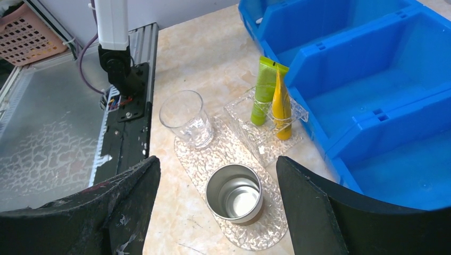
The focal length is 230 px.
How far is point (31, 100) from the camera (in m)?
0.712
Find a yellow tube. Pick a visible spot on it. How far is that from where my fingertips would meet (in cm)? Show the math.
Where the fingertips would meet: pixel (219, 160), depth ≈ 14.9 cm
Yellow tube: pixel (281, 100), depth ≈ 33.1 cm
Forward = object depth - fingertip depth = 33.1 - 14.9 = 18.2 cm
Right of the fingertips ≈ 8.4 cm
Down from the fingertips ≈ -6.1 cm
Total distance = √(forward² + right² + down²) = √(18.2² + 8.4² + (-6.1)²) = 21.0 cm
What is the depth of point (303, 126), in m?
0.391
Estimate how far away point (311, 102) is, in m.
0.449
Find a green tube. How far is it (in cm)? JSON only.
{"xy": [265, 87], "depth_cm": 36.1}
